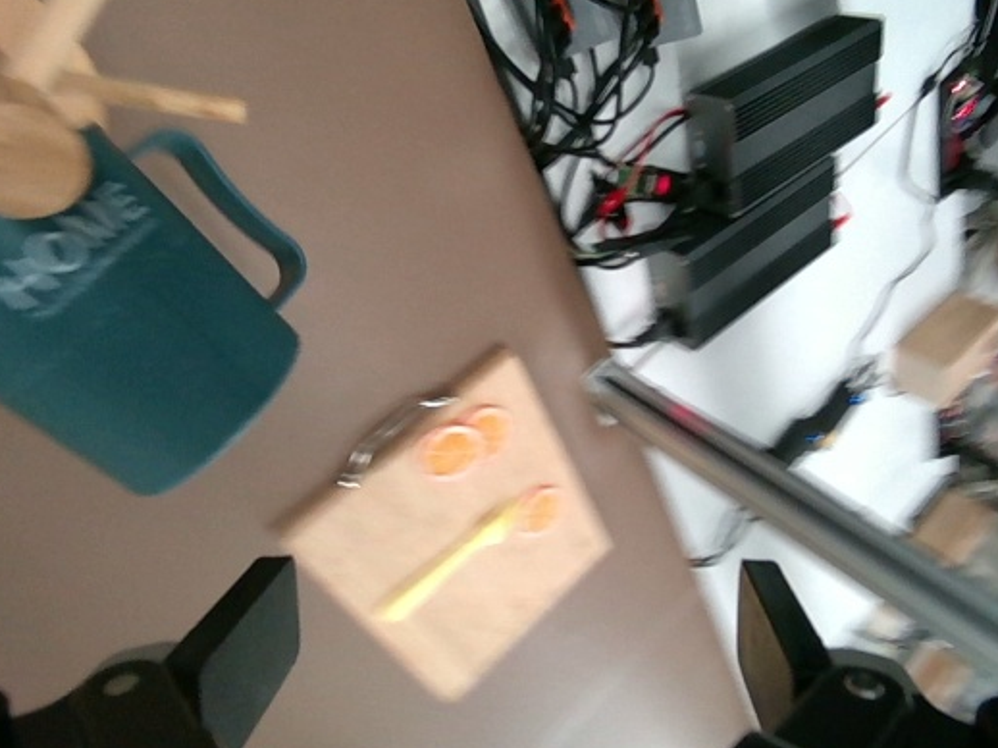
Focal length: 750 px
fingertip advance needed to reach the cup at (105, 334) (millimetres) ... 30
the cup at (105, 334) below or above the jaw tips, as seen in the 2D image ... above
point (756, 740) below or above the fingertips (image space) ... below
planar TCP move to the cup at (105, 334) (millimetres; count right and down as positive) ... [-107, -56]
